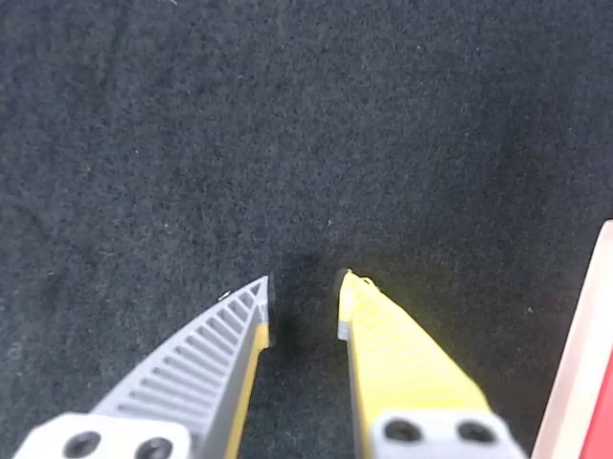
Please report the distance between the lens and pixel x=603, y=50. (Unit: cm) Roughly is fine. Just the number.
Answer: 15
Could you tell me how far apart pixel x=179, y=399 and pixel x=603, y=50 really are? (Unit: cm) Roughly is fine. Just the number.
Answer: 18
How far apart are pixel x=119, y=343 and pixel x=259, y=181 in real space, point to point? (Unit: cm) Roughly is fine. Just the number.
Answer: 7
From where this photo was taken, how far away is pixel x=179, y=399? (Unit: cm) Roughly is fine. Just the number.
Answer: 8
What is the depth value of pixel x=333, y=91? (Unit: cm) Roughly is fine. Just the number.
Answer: 14
